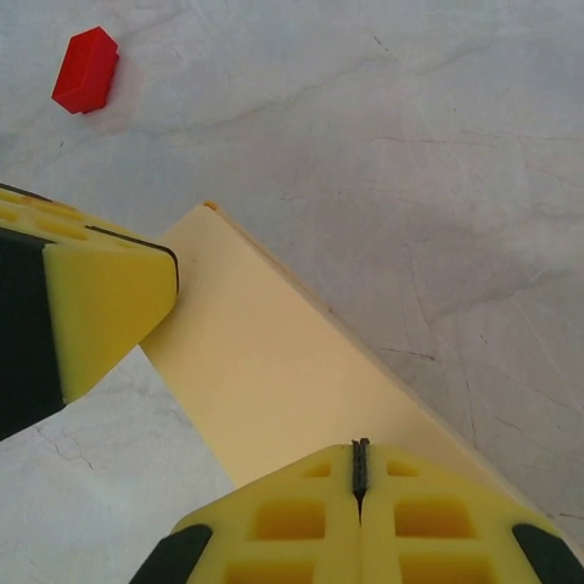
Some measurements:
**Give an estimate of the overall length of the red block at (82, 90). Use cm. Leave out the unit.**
7.0

